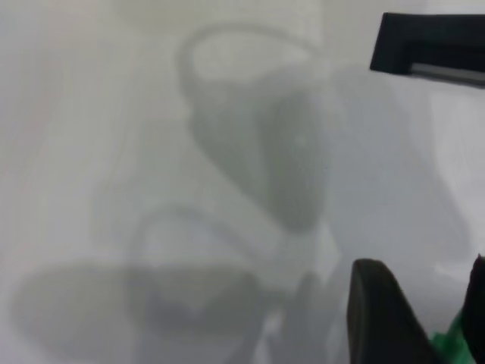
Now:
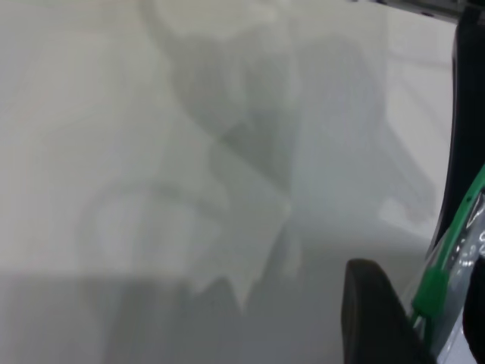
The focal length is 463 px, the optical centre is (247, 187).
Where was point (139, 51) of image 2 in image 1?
[156, 101]
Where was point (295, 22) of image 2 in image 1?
[316, 55]
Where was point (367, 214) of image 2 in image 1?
[394, 255]
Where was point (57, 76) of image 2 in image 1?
[79, 134]
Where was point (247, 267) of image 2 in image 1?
[265, 316]
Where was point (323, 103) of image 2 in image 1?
[347, 138]
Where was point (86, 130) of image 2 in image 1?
[105, 184]
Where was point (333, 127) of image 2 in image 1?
[357, 162]
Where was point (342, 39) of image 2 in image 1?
[368, 68]
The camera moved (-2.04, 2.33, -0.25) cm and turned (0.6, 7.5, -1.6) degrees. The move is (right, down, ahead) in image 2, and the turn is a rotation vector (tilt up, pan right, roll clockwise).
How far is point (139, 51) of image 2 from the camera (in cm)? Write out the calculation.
Same point in image 1: (156, 101)
Lens distortion: small
Corrected for the turn = (156, 101) rotated by (-0.6, -7.5, 1.6) degrees = (94, 100)
Shift in y = 100 - 51 = 49 px
Pixels from centre = 100 - 187 = -87 px
Depth = (focal length * move down - pixels from centre * move ahead) / shift = (463 * 2.33 - (-87) * (-0.25)) / 49 = (1078.79 - 21.75) / 49 = 1057.04 / 49 = 21.6 cm
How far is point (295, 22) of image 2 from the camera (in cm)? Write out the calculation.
Same point in image 1: (316, 55)
Lens distortion: small
Corrected for the turn = (316, 55) rotated by (-0.6, -7.5, 1.6) degrees = (258, 63)
Shift in y = 63 - 22 = 41 px
Pixels from centre = 63 - 187 = -124 px
Depth = (focal length * move down - pixels from centre * move ahead) / shift = (463 * 2.33 - (-124) * (-0.25)) / 41 = (1078.79 - 31) / 41 = 1047.79 / 41 = 25.6 cm
